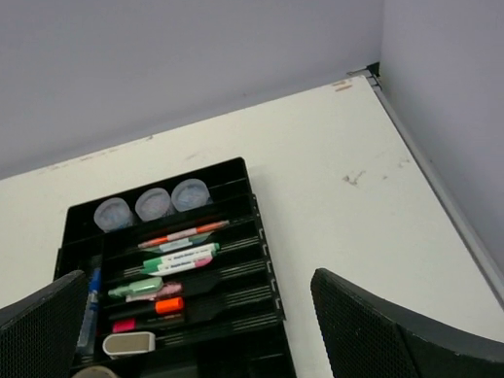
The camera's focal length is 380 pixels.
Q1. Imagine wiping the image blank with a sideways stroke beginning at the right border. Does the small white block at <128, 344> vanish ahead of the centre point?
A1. no

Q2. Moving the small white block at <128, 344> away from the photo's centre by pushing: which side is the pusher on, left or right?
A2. right

